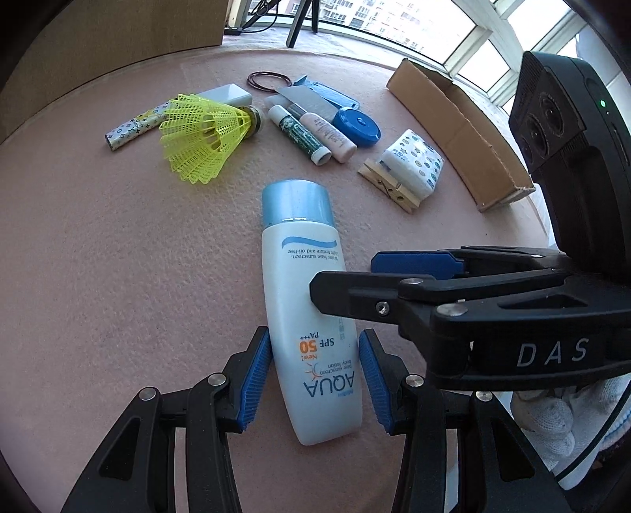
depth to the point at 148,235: 4.7 in
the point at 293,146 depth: 7.1 in
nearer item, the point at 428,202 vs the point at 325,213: The point at 325,213
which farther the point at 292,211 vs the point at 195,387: The point at 292,211
